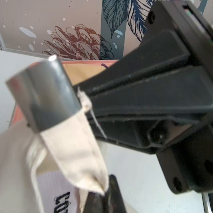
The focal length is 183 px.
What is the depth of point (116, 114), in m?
0.085
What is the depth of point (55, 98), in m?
0.070
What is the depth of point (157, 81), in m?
0.082
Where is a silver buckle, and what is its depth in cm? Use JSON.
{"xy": [43, 95], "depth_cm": 6.9}
